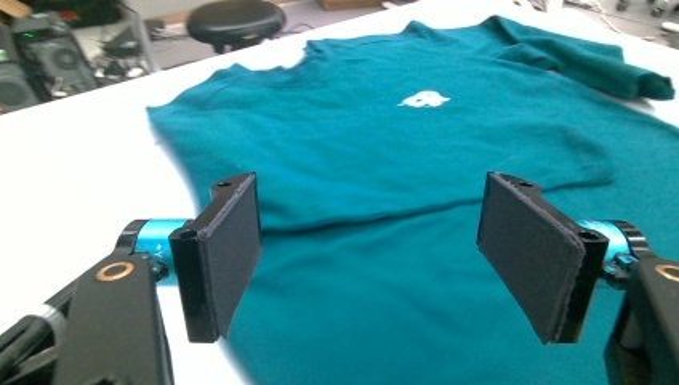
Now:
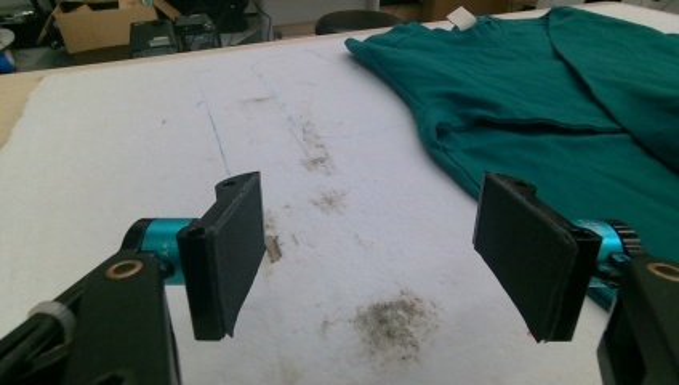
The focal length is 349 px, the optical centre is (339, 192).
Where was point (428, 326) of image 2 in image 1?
out of view
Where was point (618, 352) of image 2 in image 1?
on the gripper
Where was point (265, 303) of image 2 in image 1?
out of view
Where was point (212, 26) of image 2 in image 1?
[65, 28]
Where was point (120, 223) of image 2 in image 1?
out of view
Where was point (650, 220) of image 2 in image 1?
[420, 359]
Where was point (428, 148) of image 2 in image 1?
hidden
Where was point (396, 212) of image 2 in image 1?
out of view
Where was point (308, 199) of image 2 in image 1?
out of view
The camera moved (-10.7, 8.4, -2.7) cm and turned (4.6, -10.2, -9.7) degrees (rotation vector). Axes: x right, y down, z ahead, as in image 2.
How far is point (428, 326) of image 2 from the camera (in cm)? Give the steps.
Same point in image 1: out of view, so can't triangulate
Depth ~ 13.3 cm
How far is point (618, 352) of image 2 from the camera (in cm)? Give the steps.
Same point in image 1: it moves with the camera, so can't triangulate
Depth ~ 6.9 cm
